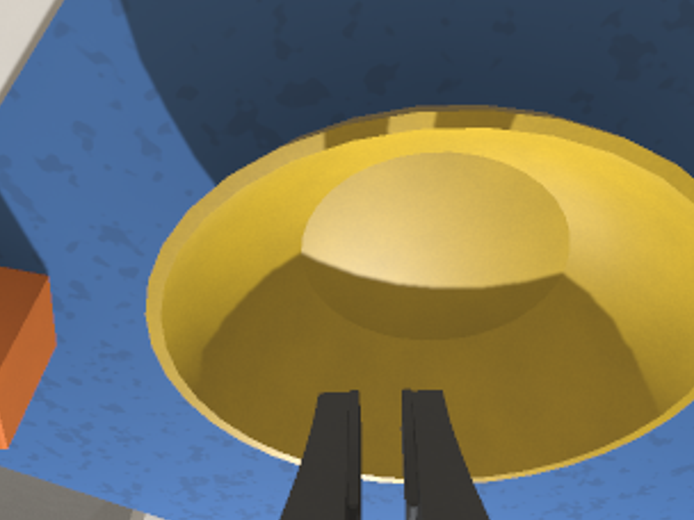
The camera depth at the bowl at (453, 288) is 162 millimeters.
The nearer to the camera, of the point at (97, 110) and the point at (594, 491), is the point at (97, 110).
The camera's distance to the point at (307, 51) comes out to 121 millimeters.
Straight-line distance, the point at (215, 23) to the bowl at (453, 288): 86 millimeters.
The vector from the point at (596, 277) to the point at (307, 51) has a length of 87 millimeters.
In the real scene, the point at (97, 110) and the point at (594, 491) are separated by 232 millimeters, point to point.
